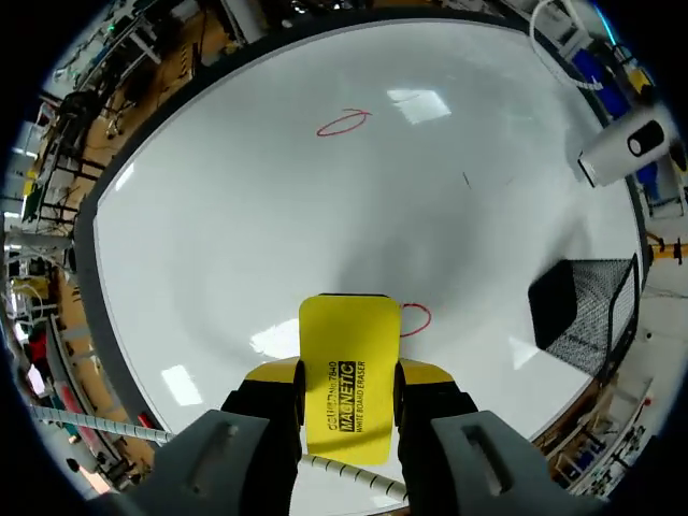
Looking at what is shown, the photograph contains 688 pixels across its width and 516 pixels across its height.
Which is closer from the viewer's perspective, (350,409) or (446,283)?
(350,409)

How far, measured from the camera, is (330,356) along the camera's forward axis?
3.68 inches

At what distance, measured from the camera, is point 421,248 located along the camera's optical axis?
16.2 centimetres

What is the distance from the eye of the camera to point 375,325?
0.095 m

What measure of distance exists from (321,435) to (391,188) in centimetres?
16.7

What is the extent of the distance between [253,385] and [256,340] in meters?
0.103

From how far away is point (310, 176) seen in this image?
0.540ft

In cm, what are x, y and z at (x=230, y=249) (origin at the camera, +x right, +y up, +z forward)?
(-9.7, 1.1, 16.7)

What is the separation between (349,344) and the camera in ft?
0.308

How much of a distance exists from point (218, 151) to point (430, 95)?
0.677ft

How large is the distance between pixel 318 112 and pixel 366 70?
73mm

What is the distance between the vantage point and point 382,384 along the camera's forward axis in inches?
3.61

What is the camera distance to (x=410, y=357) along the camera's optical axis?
0.533 ft

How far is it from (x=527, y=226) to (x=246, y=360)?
276mm

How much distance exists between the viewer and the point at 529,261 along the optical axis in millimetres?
159

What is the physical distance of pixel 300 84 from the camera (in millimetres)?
165

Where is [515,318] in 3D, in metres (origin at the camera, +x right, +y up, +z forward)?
(0.149, -0.050, 0.159)

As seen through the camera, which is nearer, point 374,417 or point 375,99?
point 374,417

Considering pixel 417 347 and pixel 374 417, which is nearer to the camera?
pixel 374 417

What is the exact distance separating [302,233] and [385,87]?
15.7cm

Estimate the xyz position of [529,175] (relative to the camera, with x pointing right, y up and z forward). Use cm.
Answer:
(17.7, 8.6, 15.9)
